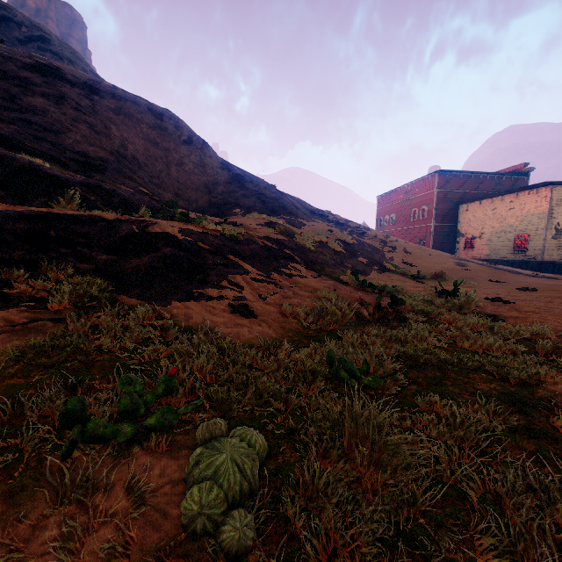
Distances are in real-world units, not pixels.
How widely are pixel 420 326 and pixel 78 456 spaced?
4.13 meters

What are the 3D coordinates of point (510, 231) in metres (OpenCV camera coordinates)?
(21.22, -4.59, 25.97)

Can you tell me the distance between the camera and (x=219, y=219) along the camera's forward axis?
410 inches

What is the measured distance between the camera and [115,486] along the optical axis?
140 centimetres

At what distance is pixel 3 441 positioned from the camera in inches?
59.0

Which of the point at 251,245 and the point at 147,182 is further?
the point at 147,182

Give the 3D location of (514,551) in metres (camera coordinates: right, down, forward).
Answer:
(0.95, 1.11, 1.15)

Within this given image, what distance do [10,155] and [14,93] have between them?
20.1ft

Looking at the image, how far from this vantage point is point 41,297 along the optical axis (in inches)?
122

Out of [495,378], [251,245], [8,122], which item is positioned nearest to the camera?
[495,378]

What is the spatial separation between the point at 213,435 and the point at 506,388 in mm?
2749

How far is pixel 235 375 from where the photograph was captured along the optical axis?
2.47 metres

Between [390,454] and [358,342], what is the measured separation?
6.41 feet

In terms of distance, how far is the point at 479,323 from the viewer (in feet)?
16.2

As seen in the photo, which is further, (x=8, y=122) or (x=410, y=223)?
(x=410, y=223)

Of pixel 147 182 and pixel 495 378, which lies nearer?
pixel 495 378

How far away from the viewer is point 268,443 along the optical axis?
1.78 meters

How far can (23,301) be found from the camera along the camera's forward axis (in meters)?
2.92

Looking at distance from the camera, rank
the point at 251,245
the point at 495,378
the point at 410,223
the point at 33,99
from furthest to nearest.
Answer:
1. the point at 410,223
2. the point at 33,99
3. the point at 251,245
4. the point at 495,378

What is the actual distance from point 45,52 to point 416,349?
1307 inches

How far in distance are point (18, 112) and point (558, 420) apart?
45.0 feet

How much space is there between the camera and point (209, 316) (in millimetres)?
3717

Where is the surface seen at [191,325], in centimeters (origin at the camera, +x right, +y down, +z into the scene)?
(-106, 53, 335)
